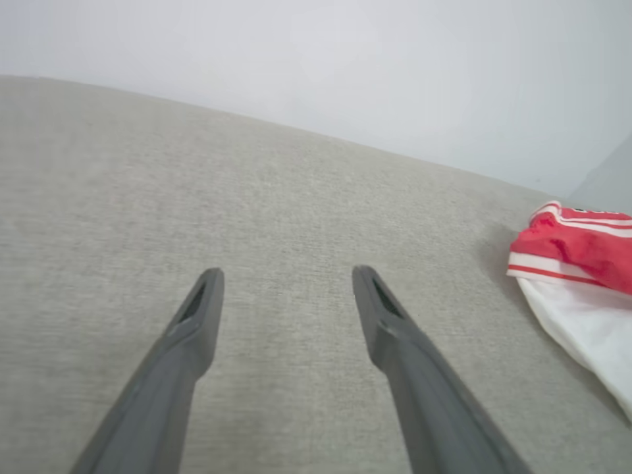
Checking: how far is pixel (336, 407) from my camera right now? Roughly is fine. about 16 cm
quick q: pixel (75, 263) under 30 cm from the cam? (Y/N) Y
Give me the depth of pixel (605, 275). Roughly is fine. about 23 cm
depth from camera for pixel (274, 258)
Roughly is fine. about 21 cm
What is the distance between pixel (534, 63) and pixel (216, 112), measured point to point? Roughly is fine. about 48 cm
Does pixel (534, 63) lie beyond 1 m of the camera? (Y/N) N
